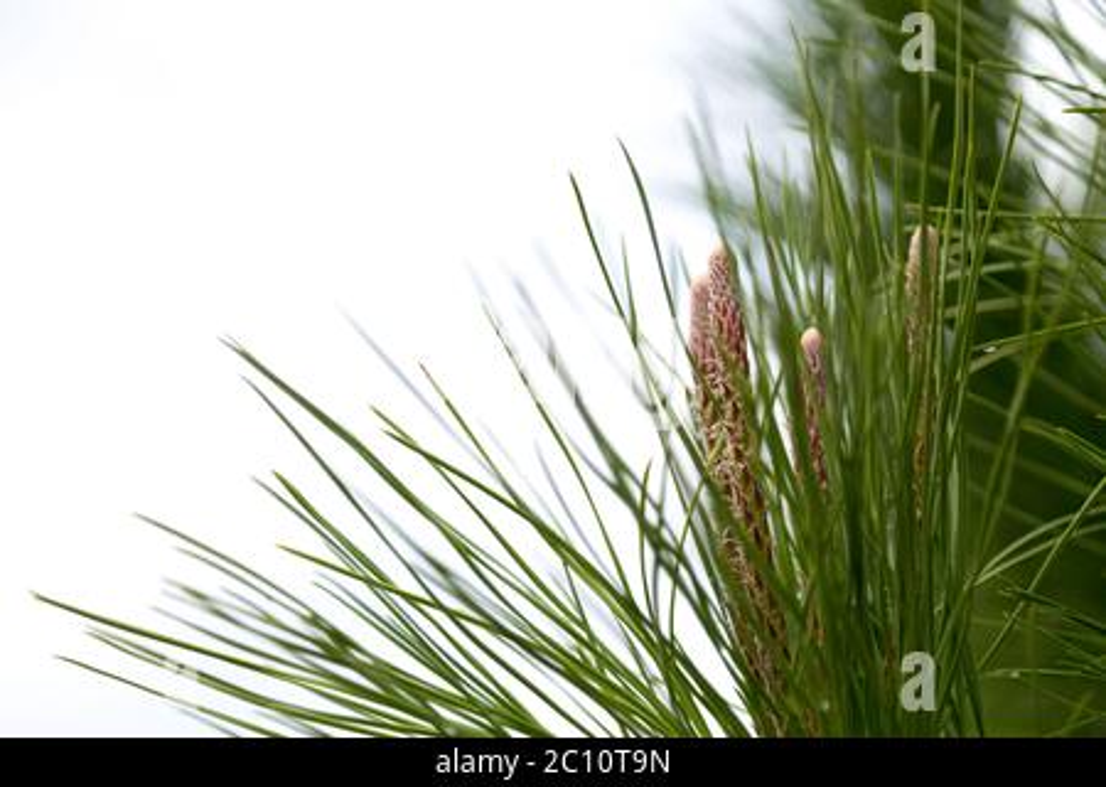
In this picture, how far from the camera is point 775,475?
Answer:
78.1 cm
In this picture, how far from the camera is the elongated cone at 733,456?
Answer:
79.8 cm
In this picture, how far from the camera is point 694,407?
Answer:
80.0 cm
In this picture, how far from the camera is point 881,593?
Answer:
79.1 cm
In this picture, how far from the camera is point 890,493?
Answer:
78.9 cm
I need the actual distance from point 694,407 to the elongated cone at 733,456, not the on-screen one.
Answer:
1.7 cm
